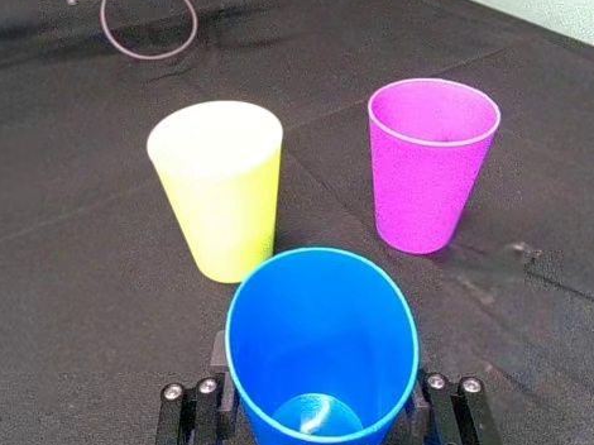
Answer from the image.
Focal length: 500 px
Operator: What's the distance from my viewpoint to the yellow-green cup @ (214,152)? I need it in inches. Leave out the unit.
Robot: 10.2
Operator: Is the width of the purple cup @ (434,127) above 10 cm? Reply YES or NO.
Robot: NO
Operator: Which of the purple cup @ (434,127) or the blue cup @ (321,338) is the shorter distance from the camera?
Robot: blue cup
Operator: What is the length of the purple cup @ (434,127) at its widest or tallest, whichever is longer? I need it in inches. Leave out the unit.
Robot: 3.7
